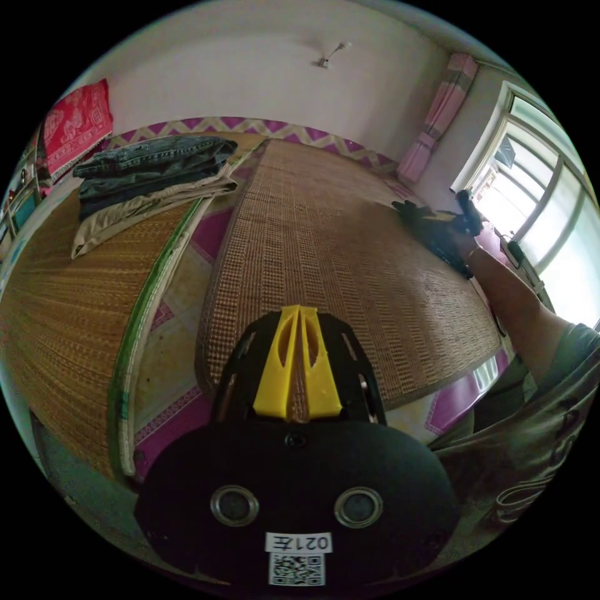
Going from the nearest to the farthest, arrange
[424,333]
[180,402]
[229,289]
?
[180,402]
[229,289]
[424,333]

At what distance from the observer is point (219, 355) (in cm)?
22.1

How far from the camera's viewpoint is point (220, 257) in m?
0.316

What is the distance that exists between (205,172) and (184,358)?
18.16 inches

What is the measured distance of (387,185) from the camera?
1.224m

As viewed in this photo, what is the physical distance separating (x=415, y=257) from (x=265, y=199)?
0.557 metres

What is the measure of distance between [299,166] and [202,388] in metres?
1.100

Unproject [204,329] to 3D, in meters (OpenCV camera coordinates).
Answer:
(-0.145, 0.033, 0.234)

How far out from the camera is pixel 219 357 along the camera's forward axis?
22.0 centimetres

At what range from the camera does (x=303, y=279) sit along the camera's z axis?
346 millimetres

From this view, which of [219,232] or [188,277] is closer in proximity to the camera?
[188,277]

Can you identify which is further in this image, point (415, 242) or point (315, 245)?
point (415, 242)

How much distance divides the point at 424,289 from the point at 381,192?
90.0cm

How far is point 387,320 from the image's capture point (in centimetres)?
35.3

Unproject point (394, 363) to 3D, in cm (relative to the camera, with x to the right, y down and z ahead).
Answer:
(17.4, 10.8, 30.2)

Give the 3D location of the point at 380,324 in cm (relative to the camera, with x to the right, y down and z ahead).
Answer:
(15.9, 3.5, 34.2)

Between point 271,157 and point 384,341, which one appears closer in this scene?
point 384,341

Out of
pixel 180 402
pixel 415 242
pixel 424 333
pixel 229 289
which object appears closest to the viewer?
pixel 180 402

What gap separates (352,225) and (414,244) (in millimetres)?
318

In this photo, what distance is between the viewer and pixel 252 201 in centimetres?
45.5

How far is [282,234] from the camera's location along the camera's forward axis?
0.407m

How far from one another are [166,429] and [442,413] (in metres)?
0.511

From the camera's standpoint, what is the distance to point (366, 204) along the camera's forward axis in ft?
2.347
